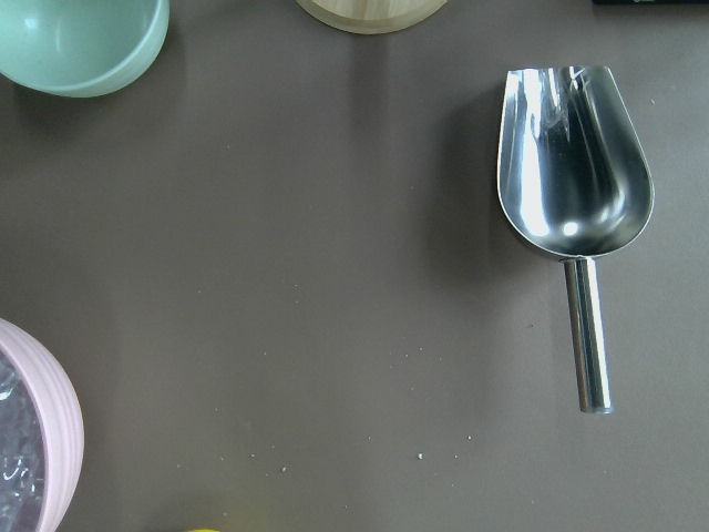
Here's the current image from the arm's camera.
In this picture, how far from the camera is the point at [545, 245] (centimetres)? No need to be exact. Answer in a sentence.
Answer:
Relative to the camera, the point at [545, 245] sits at a depth of 33 cm.
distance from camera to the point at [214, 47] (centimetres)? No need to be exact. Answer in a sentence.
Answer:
The point at [214, 47] appears at a camera distance of 39 cm.
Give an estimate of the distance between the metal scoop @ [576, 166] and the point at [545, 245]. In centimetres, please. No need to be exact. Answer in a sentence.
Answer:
As the crow flies, the metal scoop @ [576, 166] to the point at [545, 245] is 6 cm.
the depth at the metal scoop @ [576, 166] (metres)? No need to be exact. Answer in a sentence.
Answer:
Looking through the camera, the metal scoop @ [576, 166] is about 0.34 m away.
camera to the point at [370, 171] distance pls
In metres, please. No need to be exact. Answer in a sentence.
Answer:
The distance between the lens and the point at [370, 171] is 0.38 m.
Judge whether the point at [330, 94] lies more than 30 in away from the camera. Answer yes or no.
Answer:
no
